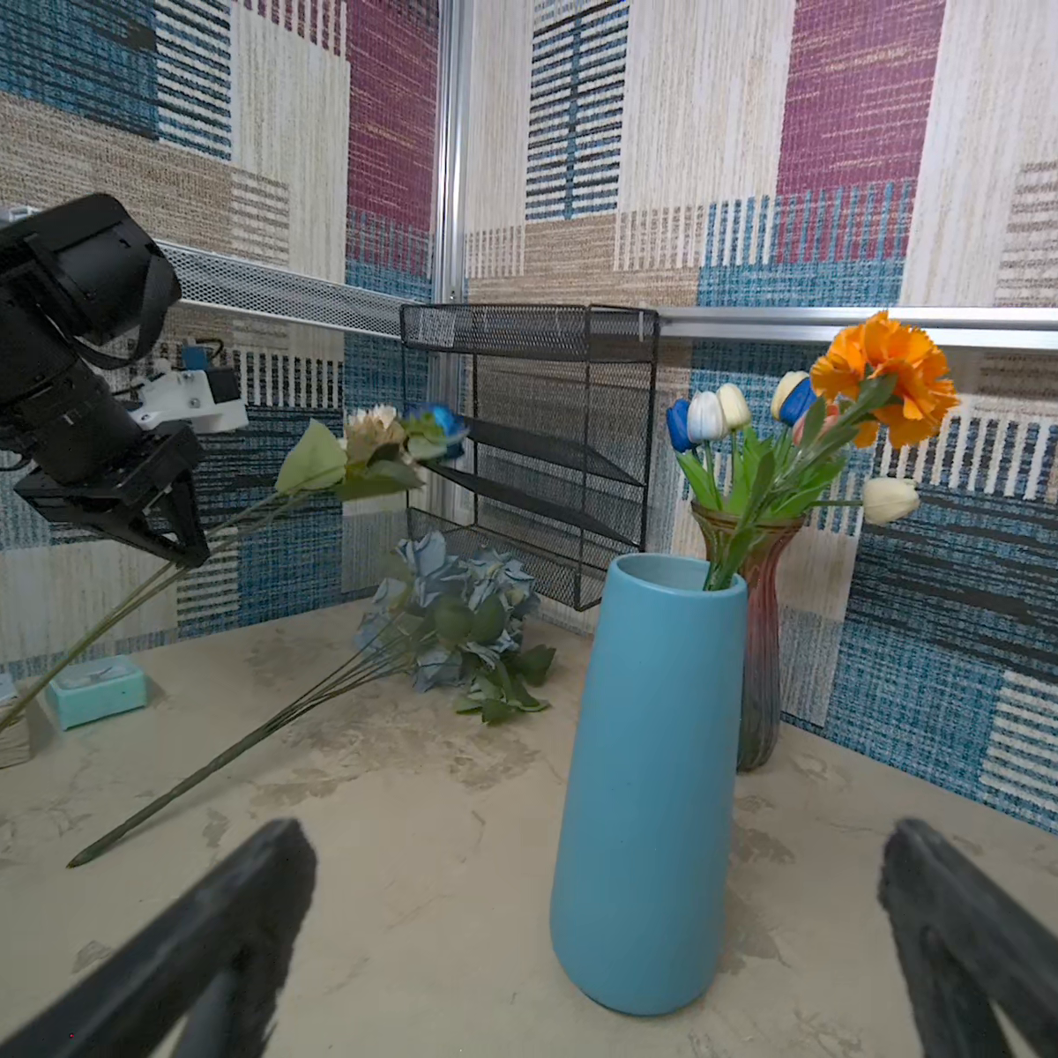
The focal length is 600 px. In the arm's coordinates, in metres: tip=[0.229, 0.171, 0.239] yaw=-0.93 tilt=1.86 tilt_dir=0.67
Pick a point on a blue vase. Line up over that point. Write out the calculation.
Blue vase: at (648, 802)
Spot straight below the gripper: below the picture
Error right in the picture ≈ 0.039 m
Error up in the picture ≈ 0.179 m
Picture right, in the arm's axes = (cos(yaw), sin(yaw)) = (cos(-0.93), sin(-0.93)) = (0.598, -0.802)
Picture up, in the arm's axes = (-sin(yaw), cos(yaw)) = (0.802, 0.598)
Move = error right × picture right + error up × picture up = 0.039 × (0.598, -0.802) + 0.179 × (0.802, 0.598) = (0.167, 0.076) m
New position = tip + move = (0.229, 0.171) + (0.167, 0.076) = (0.396, 0.247) m
Length of the move = √(0.167² + 0.076²) = 0.183 m
Already lined up (within 0.02 m)? 0.183 ≥ 0.02, so no
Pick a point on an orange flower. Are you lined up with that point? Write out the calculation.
Orange flower: at (872, 350)
Spot straight below the gripper: below the picture
Error right in the picture ≈ 0.146 m
Error up in the picture ≈ 0.251 m
Picture right, in the arm's axes = (cos(yaw), sin(yaw)) = (cos(-0.93), sin(-0.93)) = (0.598, -0.802)
Picture up, in the arm's axes = (-sin(yaw), cos(yaw)) = (0.802, 0.598)
Move = error right × picture right + error up × picture up = 0.146 × (0.598, -0.802) + 0.251 × (0.802, 0.598) = (0.289, 0.033) m
New position = tip + move = (0.229, 0.171) + (0.289, 0.033) = (0.518, 0.204) m
Length of the move = √(0.289² + 0.033²) = 0.291 m
Lined up (within 0.02 m)? 0.291 ≥ 0.02, so no
